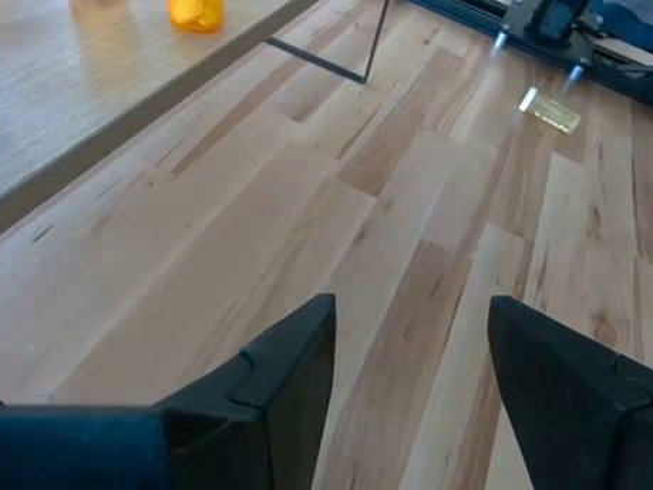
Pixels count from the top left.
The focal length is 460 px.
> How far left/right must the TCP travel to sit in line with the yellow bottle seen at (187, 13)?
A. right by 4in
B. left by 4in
B
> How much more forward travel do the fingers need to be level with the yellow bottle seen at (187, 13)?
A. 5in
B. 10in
A
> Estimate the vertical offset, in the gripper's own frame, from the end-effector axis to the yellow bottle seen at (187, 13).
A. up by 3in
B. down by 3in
A
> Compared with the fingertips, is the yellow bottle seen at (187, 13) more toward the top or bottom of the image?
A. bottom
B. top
B
